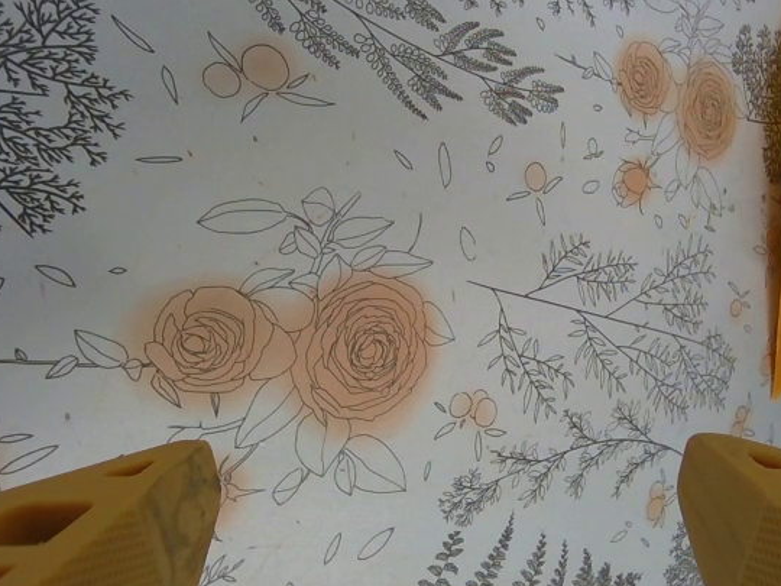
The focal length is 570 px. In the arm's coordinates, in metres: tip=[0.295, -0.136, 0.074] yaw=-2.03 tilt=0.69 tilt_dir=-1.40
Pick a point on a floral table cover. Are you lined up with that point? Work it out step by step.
Floral table cover: at (386, 201)
Going straight down, the gripper lands at: (308, 376)
Gap right in the picture ≈ 0.023 m
Gap up in the picture ≈ 0.046 m
Picture right, in the arm's axes = (cos(yaw), sin(yaw)) = (cos(-2.03), sin(-2.03)) = (-0.443, -0.896)
Picture up, in the arm's axes = (-sin(yaw), cos(yaw)) = (0.896, -0.443)
Move = gap right × picture right + gap up × picture up = 0.023 × (-0.443, -0.896) + 0.046 × (0.896, -0.443) = (0.031, -0.041) m
Target = tip + move = (0.295, -0.136) + (0.031, -0.041) = (0.326, -0.177) m
Length of the move = √(0.031² + (-0.041)²) = 0.051 m
Lined up (within 0.02 m)? 0.051 ≥ 0.02, so no
